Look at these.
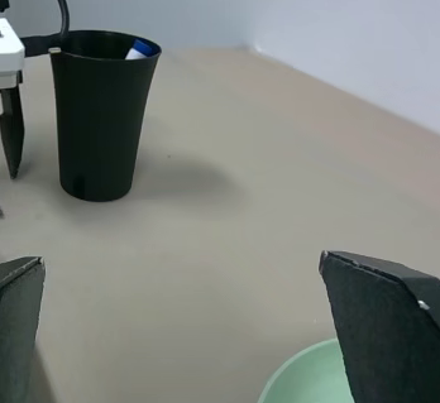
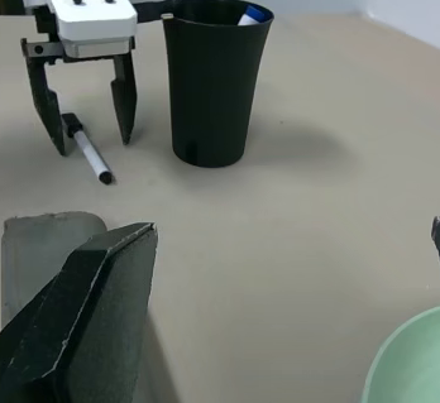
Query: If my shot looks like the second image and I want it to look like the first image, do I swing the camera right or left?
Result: right
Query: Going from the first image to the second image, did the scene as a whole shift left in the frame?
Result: no
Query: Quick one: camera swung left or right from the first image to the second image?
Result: left
